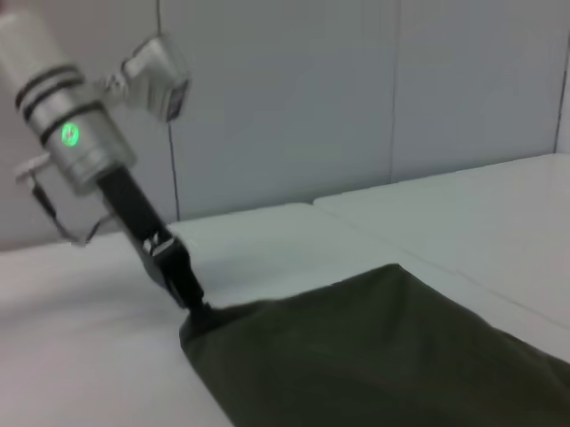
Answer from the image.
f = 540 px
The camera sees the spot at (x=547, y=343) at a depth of 451 millimeters.
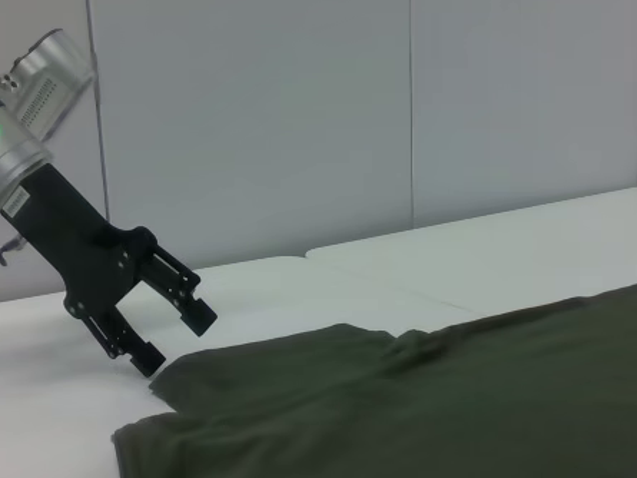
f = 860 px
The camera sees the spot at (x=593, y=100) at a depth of 1221 millimeters.
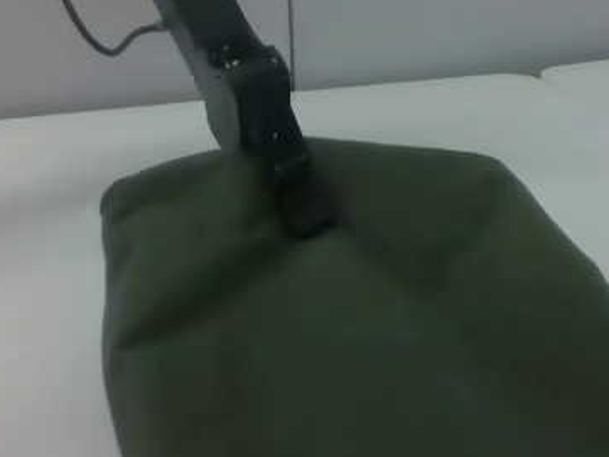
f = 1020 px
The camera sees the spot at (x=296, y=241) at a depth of 499 millimeters.
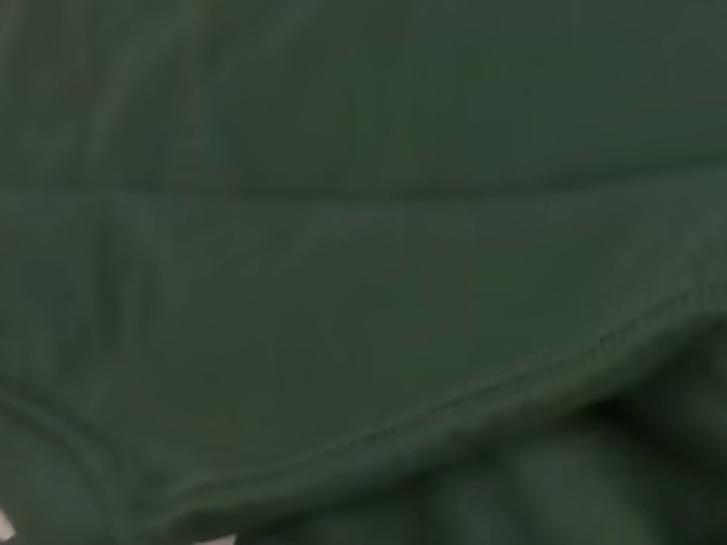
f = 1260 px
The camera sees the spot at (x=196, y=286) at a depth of 336 millimeters.
